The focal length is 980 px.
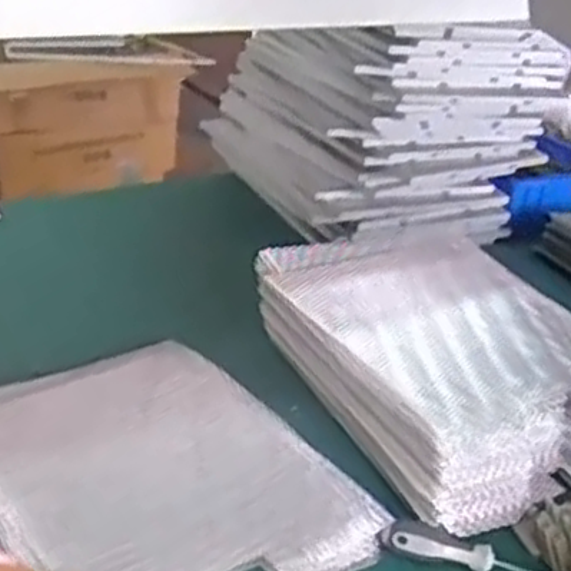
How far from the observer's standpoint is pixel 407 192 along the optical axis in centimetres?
117.8

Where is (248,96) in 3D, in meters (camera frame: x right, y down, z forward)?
(-0.051, -0.260, 1.368)

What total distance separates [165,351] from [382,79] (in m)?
0.398

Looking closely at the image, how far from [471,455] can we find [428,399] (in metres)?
0.058

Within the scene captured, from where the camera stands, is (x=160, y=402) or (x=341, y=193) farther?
(x=341, y=193)

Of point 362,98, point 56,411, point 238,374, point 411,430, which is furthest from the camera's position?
point 362,98

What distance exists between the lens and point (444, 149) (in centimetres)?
121.6

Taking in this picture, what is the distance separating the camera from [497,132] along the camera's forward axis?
1.212m

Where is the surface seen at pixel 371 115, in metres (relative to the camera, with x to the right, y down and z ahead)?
(0.101, -0.198, 1.156)

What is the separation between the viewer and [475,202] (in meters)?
1.273

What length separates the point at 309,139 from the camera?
1238 mm

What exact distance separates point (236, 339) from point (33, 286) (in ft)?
0.840

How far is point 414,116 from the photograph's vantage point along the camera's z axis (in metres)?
1.169

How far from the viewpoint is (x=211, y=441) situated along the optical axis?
2.767 feet

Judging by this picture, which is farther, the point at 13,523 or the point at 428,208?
the point at 428,208

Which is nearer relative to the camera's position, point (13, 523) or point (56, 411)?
point (13, 523)

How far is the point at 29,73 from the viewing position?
2.473 meters

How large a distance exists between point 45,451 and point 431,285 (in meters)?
0.425

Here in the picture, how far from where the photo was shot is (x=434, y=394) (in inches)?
31.87

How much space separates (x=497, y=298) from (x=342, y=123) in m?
0.339

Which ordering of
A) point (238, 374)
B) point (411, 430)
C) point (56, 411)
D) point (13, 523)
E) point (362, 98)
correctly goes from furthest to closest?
point (362, 98) → point (238, 374) → point (56, 411) → point (411, 430) → point (13, 523)

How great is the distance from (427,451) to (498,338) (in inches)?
7.65

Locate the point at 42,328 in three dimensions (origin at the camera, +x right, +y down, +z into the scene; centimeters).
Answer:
(-27.2, 4.9, 109.5)
